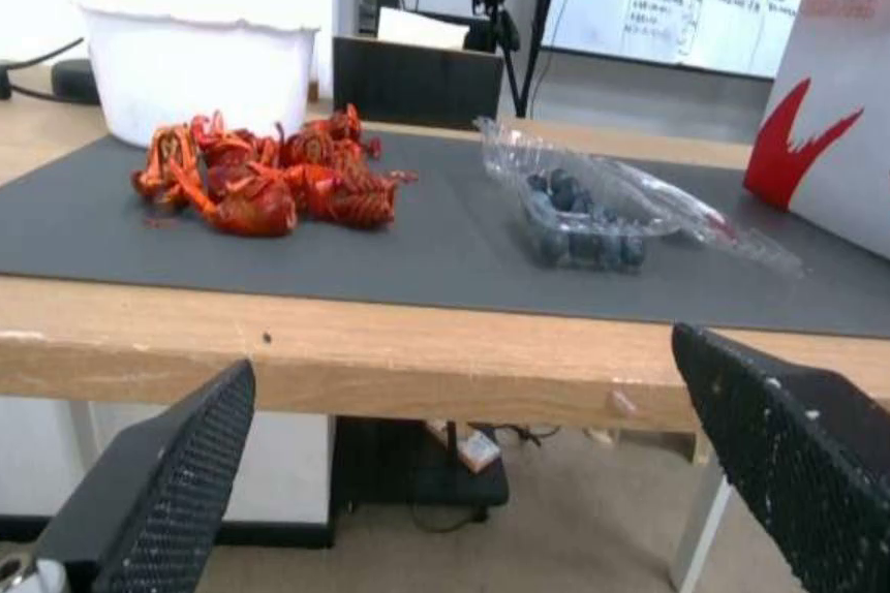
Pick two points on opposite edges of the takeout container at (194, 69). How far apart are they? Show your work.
Real span ≈ 18.7 cm
Edge pixels: (93, 68), (309, 71)
Span in the image = √((309 - 93)² + (71 - 68)²) = 216 px
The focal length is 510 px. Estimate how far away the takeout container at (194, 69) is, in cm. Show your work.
Distance = focal length · real span / span in the image = 510 · 18.7 / 216 = 44.2 cm
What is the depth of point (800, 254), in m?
0.406
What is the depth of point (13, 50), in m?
0.778
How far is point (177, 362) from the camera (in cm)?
22.1
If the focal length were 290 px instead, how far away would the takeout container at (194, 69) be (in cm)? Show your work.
Distance = focal length · real span / span in the image = 290 · 18.7 / 216 = 25.1 cm
